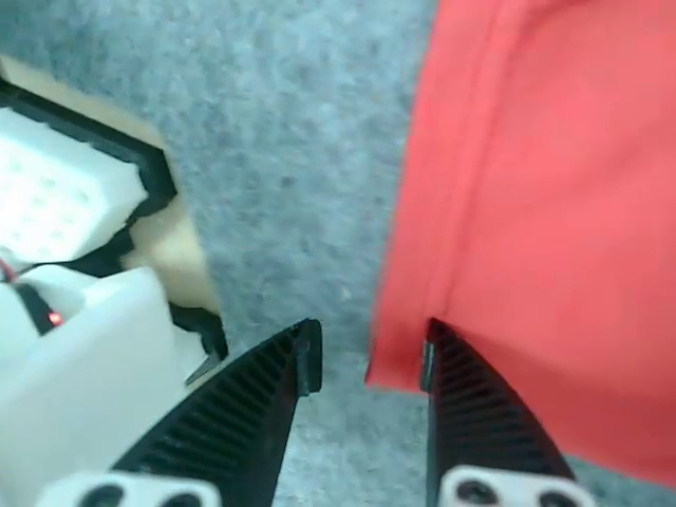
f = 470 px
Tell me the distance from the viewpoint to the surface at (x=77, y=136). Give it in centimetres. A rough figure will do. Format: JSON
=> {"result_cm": 13}
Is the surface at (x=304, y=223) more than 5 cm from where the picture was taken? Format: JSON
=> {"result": true}
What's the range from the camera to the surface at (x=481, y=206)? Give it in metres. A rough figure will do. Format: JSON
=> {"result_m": 0.11}
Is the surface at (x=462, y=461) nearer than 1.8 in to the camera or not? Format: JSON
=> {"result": false}
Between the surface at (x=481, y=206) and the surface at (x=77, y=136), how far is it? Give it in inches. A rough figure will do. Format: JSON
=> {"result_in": 4}
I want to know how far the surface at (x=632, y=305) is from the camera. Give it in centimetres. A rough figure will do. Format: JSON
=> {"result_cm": 11}
